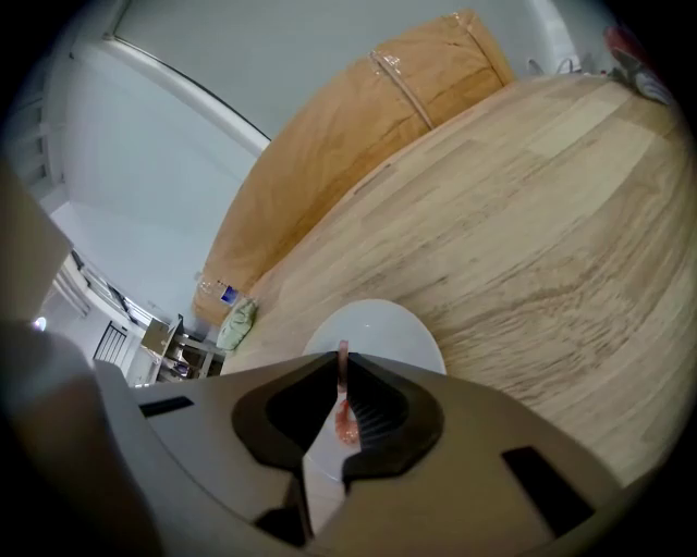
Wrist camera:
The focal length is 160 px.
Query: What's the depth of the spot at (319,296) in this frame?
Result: ~0.257m
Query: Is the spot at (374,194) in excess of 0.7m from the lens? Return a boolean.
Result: false
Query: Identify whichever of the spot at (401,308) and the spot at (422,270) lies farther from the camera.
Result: the spot at (422,270)
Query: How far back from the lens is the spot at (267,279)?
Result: ~0.603m
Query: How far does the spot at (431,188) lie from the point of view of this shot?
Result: ~0.200m
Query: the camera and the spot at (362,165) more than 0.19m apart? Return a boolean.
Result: true
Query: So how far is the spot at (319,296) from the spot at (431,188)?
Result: ~0.231m
